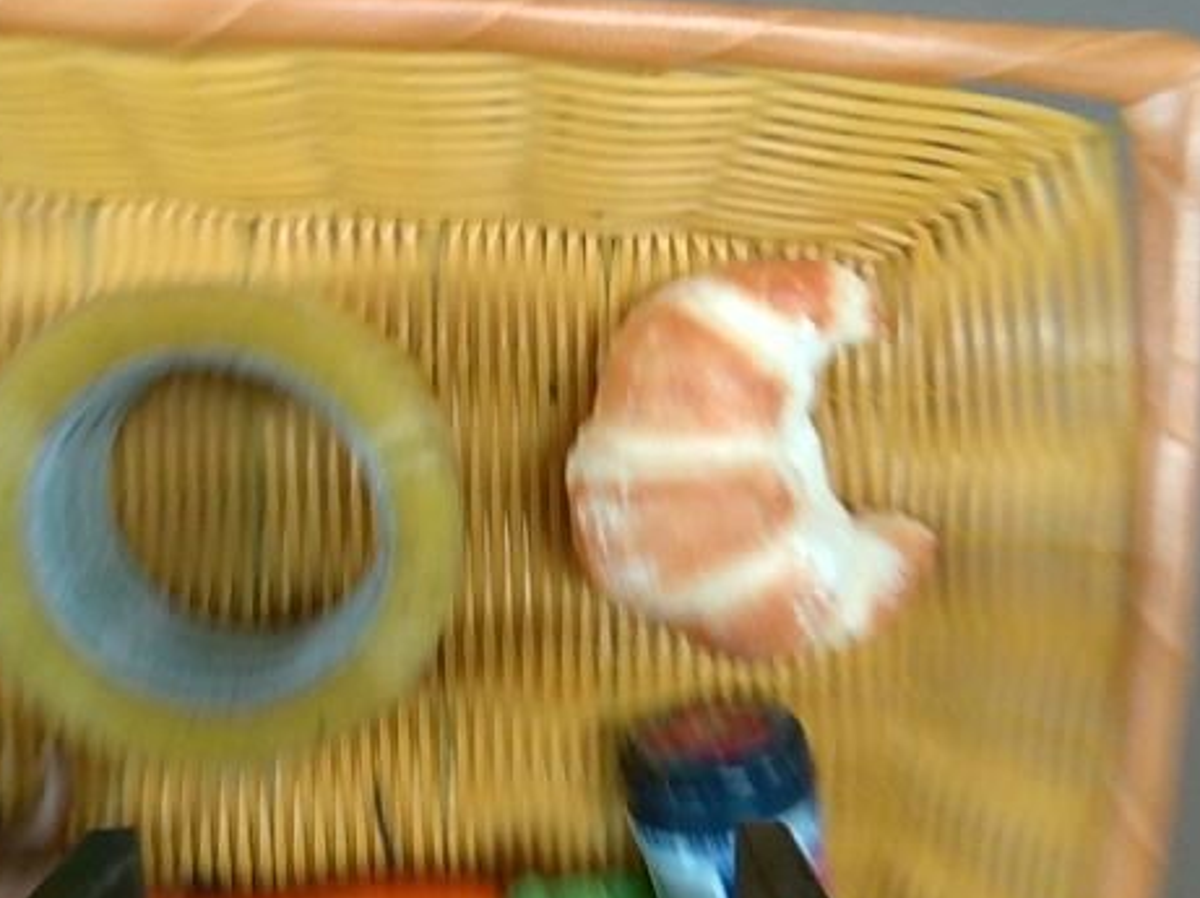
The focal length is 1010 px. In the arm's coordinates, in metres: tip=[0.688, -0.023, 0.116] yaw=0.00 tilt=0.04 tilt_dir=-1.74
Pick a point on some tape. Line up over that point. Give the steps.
Tape: pixel (206, 529)
Spot straight below the gripper: (467, 627)
Offset right in the image: about -0.069 m
Offset up in the image: about 0.028 m
Image right, in the arm's axes = (cos(yaw), sin(yaw)) = (cos(0.00), sin(0.00)) = (1.000, 0.000)
Image up, in the arm's axes = (-sin(yaw), cos(yaw)) = (0.000, 1.000)
Move = offset right * image right + offset up * image up = -0.069 * (1.000, 0.000) + 0.028 * (0.000, 1.000) = (-0.069, 0.028) m
Target = tip + move = (0.688, -0.023) + (-0.069, 0.028) = (0.619, 0.005) m
Length of the move = sqrt((-0.069)^2 + 0.028^2) = 0.074 m
Lined up already (within 0.02 m)? 0.074 >= 0.02, so no
